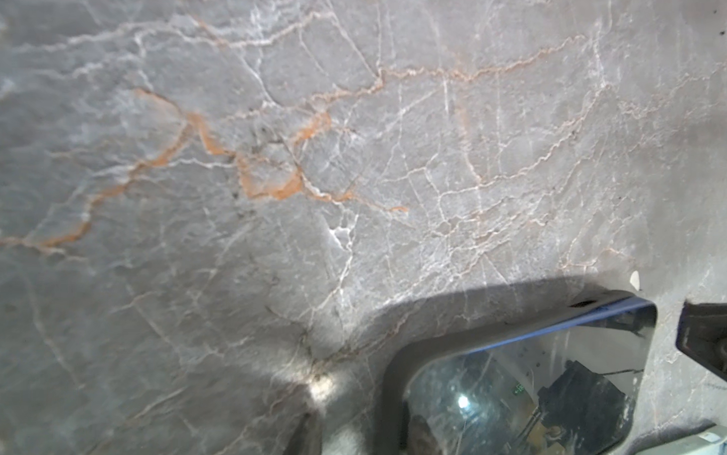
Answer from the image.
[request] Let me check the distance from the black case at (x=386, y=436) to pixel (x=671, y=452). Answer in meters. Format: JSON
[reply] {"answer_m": 0.209}
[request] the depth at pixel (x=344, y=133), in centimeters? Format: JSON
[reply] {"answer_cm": 9.7}
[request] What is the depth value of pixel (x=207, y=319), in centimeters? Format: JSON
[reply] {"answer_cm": 8.2}
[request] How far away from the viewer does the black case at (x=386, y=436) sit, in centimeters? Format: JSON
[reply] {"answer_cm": 10.0}
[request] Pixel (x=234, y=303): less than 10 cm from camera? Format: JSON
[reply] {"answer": true}
